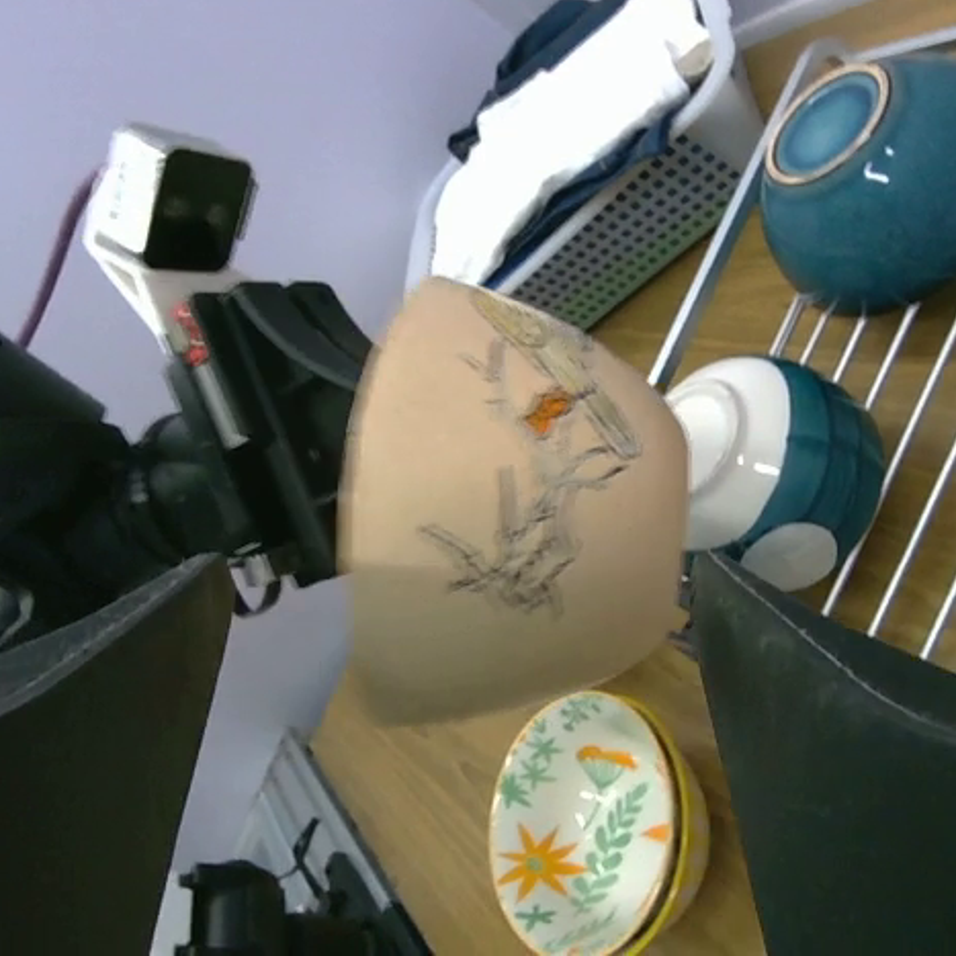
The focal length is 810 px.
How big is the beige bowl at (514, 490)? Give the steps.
Physical size ≈ 8.6 cm
Edge pixels: (513, 303), (513, 705)
Apparent size = 705 - 303 = 402 px
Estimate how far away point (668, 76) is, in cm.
48.9
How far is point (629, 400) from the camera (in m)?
0.175
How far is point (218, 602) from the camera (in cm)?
14.3
